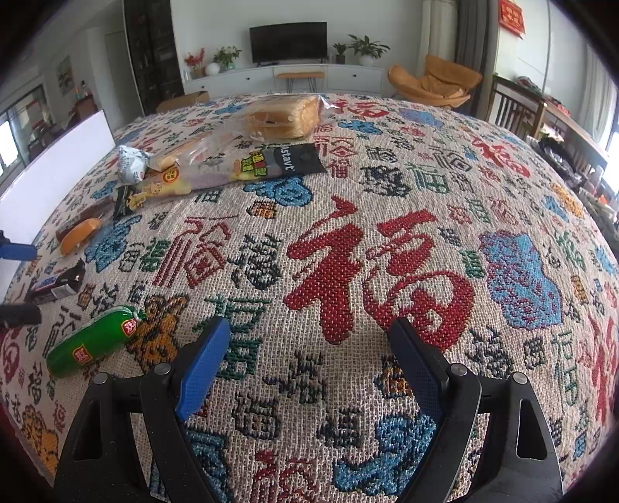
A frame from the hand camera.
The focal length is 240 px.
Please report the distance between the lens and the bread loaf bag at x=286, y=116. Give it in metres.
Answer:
0.235
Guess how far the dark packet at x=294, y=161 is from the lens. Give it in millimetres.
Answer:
215
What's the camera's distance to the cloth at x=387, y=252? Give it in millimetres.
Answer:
155
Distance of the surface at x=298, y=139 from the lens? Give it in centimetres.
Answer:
26.9
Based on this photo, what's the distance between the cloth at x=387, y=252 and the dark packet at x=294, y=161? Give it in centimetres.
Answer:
12.5
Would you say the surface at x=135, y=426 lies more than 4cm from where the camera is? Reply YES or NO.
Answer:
YES.
